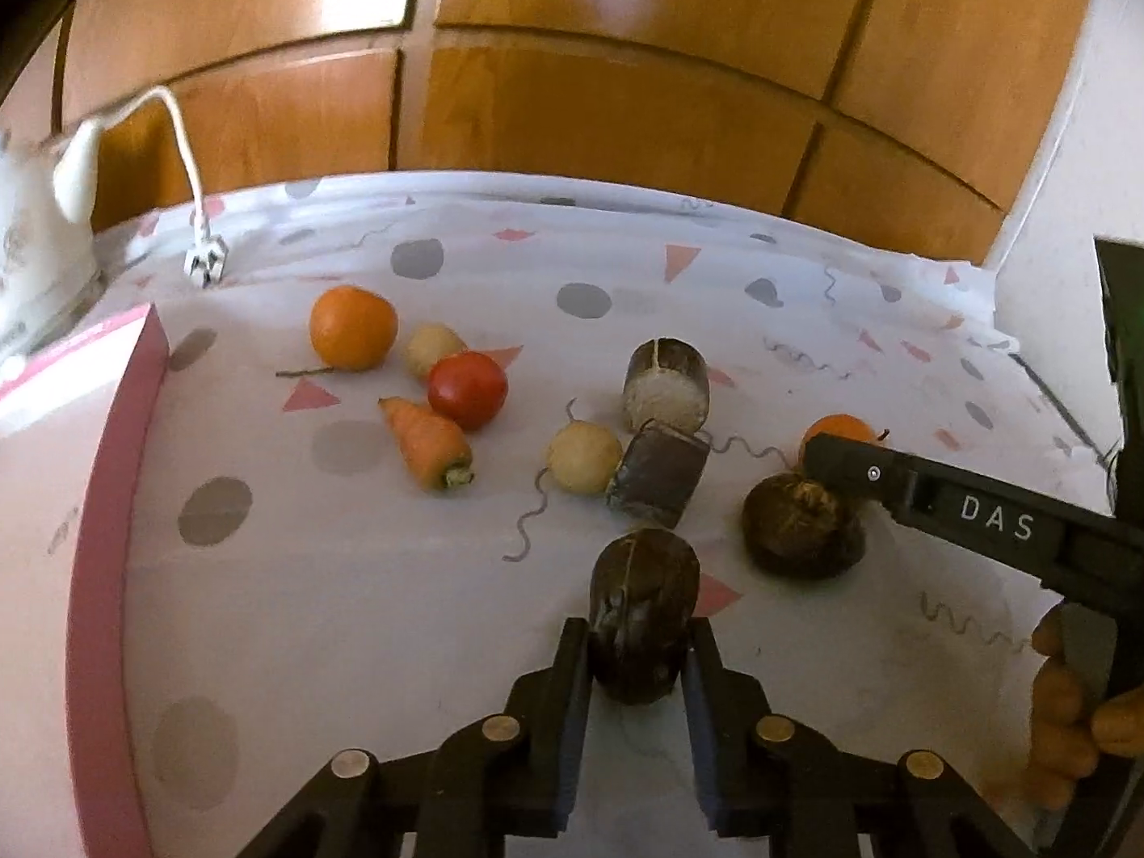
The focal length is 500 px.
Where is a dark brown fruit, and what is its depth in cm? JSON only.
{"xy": [642, 614], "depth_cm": 10.1}
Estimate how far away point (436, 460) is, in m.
0.15
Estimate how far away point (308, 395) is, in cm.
16.7
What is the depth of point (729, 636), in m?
0.14
